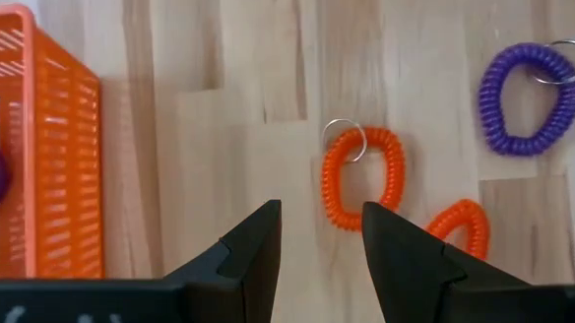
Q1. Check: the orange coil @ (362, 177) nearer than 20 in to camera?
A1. yes

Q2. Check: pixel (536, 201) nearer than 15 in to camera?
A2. yes

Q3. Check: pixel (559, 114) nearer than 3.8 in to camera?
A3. no

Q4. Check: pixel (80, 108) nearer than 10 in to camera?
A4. yes

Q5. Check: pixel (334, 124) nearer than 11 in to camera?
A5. yes

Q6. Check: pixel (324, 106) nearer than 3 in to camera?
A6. no

